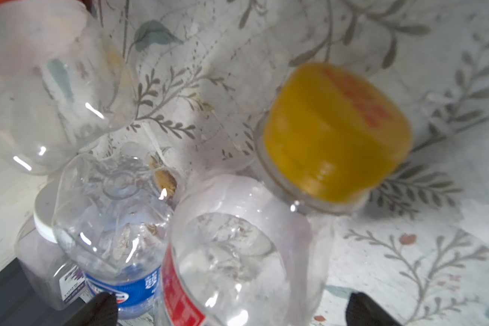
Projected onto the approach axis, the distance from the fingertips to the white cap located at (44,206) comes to 69 mm.
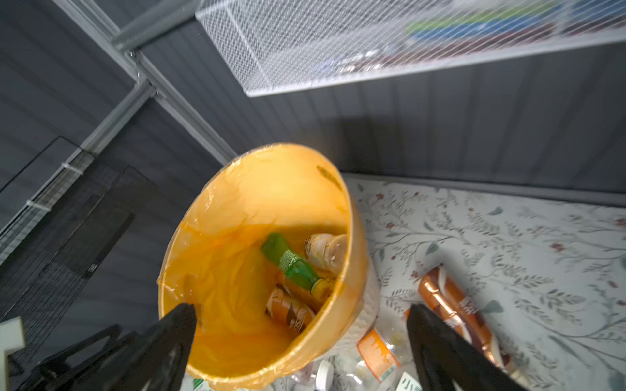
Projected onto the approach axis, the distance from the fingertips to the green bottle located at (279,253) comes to 267 mm.
